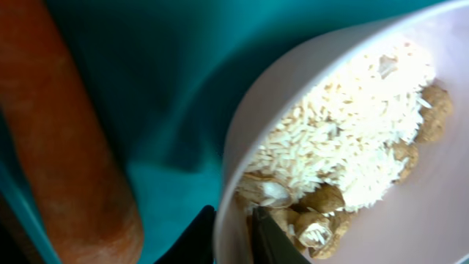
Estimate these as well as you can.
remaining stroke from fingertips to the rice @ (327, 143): 18 millimeters
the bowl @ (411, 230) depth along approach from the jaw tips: 11 millimeters
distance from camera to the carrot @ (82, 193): 72 millimeters
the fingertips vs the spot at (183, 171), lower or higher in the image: Lower
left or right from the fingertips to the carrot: Left
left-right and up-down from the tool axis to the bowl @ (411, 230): Right by 86 millimeters, down by 20 millimeters
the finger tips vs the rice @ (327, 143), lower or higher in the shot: Lower
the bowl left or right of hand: Right
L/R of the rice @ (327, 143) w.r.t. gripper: Right
